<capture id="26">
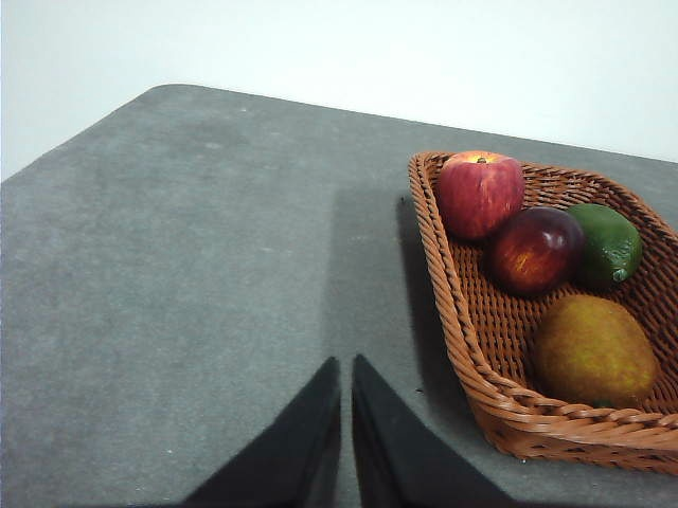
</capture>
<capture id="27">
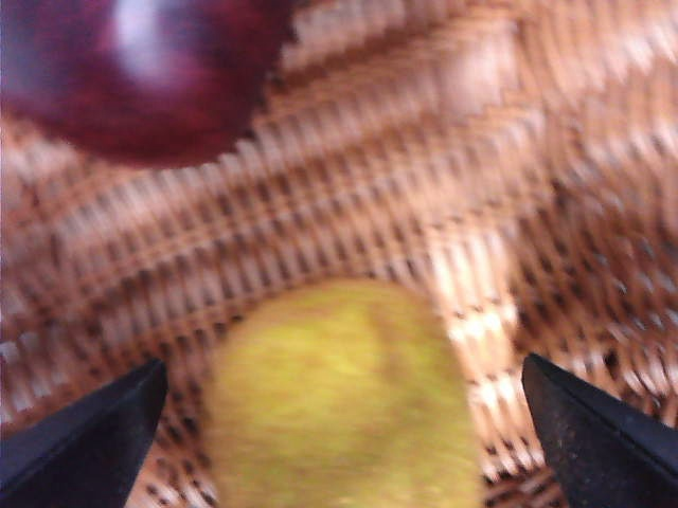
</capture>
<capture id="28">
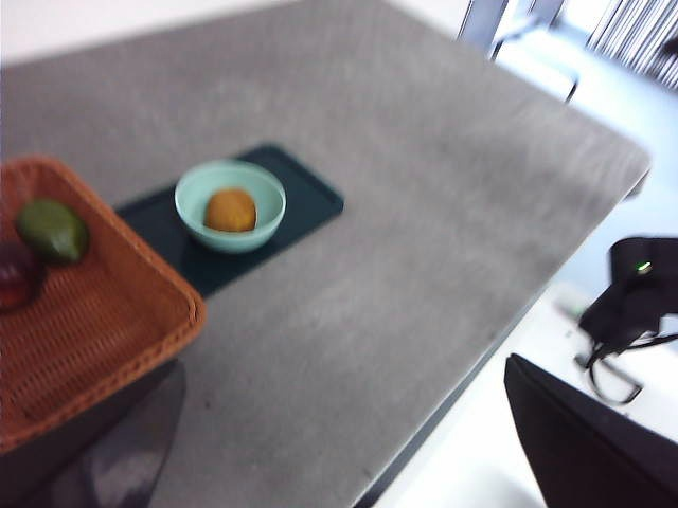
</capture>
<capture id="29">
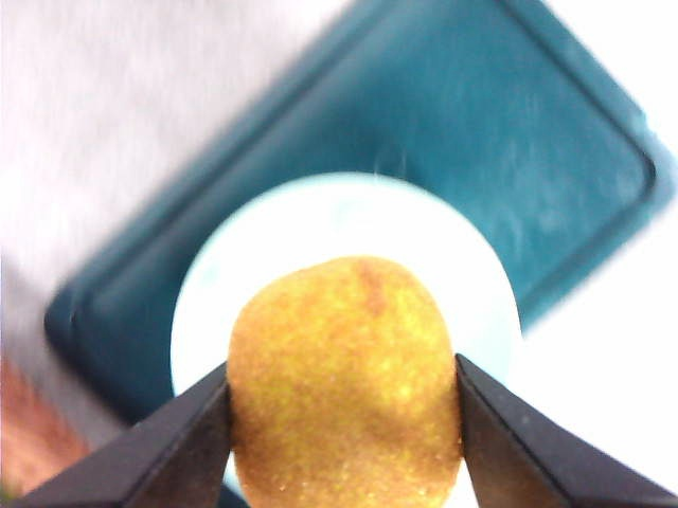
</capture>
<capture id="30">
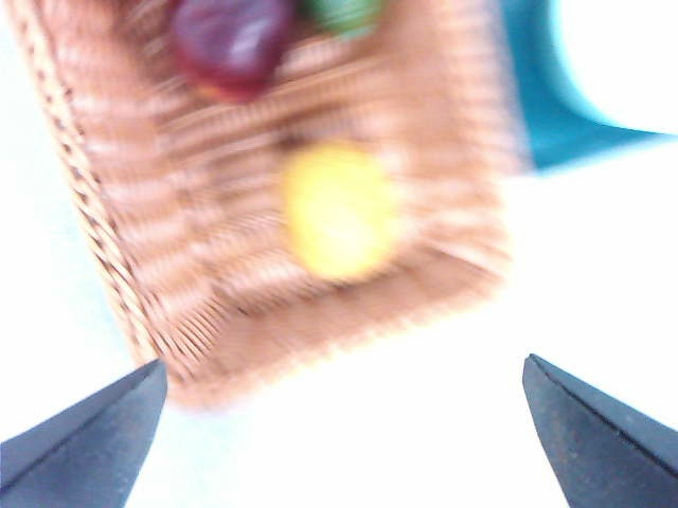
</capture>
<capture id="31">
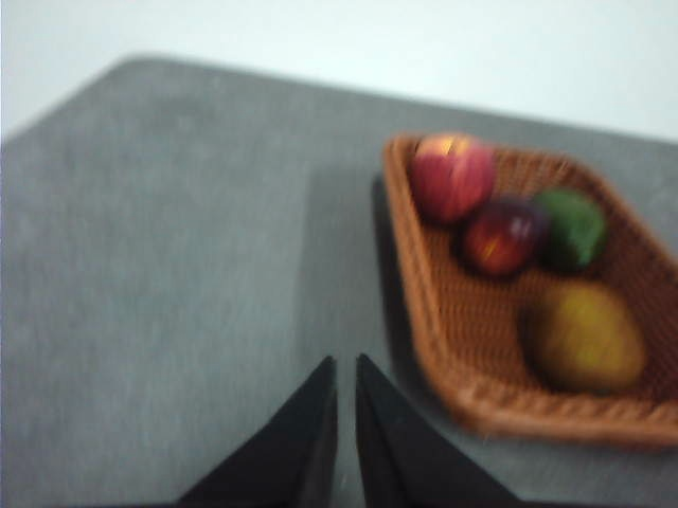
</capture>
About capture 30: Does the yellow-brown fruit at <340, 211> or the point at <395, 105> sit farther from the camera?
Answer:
The point at <395, 105>.
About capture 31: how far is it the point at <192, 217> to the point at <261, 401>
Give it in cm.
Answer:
17.9 cm.
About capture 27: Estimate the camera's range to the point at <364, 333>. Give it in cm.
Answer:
8.9 cm.
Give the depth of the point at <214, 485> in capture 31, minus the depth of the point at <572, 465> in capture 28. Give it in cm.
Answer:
-2.1 cm.
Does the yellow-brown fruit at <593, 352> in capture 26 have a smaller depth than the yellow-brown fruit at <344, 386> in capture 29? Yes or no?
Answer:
No.
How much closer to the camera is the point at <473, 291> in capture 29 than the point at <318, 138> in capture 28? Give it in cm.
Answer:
55.2 cm.
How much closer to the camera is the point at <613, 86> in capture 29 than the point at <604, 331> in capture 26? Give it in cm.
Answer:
4.5 cm.
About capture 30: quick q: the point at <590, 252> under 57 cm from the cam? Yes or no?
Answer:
Yes.
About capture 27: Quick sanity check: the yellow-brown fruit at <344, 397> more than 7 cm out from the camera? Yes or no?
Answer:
Yes.
